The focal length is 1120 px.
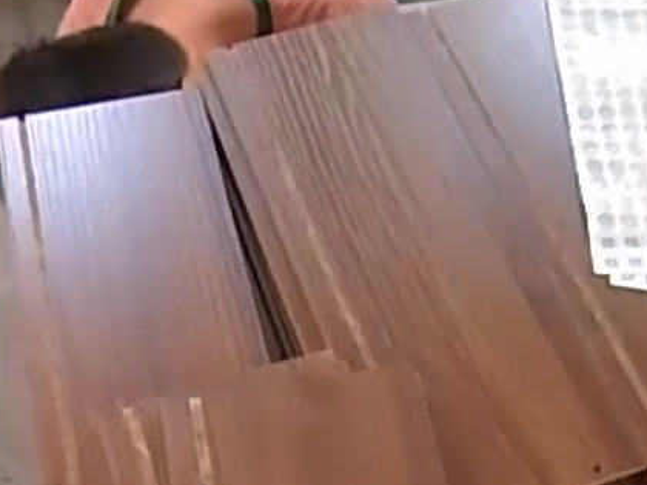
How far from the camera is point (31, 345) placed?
55.5cm

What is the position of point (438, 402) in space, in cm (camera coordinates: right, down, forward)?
(5.3, 7.4, 51.6)

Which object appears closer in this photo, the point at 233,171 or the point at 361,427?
the point at 361,427

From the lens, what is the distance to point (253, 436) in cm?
48.5

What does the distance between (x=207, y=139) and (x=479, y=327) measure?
185 millimetres

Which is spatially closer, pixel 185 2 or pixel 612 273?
pixel 612 273

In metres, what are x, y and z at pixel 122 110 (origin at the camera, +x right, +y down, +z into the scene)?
(-0.114, -0.075, 0.630)

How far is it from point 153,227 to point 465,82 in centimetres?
19.6

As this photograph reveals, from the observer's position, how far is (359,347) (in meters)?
0.542

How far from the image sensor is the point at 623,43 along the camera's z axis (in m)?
0.650

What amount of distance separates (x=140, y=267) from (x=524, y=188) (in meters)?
0.206

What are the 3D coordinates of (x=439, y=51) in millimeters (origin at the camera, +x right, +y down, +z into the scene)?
(67, -110, 653)

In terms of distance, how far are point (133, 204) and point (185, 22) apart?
0.642 meters

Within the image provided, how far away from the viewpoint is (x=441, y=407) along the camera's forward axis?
0.515 m

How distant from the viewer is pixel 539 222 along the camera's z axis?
0.588 m

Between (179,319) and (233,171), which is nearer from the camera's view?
(179,319)

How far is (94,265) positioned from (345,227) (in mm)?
131

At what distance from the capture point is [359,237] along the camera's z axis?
0.577 metres

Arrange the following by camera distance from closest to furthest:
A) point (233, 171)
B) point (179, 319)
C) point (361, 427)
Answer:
point (361, 427) < point (179, 319) < point (233, 171)

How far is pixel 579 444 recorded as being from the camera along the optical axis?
0.522 metres

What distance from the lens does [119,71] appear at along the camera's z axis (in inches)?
41.45

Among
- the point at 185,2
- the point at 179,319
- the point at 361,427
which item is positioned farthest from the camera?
the point at 185,2

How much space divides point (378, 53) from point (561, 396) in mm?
225
